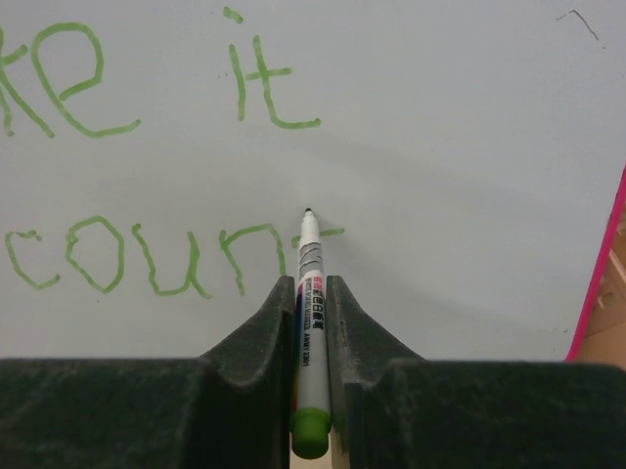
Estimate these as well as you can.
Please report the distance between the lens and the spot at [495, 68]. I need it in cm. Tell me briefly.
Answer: The camera sees the spot at [495, 68] at a depth of 19.0 cm.
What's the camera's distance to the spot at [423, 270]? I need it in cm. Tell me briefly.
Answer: The camera sees the spot at [423, 270] at a depth of 23.5 cm.
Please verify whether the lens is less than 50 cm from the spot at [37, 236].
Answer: yes
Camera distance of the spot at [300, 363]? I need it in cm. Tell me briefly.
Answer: From the lens, the spot at [300, 363] is about 9.8 cm away.
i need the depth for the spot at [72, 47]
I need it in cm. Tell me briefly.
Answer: The z-distance from the camera to the spot at [72, 47] is 18.0 cm.
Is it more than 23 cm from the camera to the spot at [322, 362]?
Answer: no
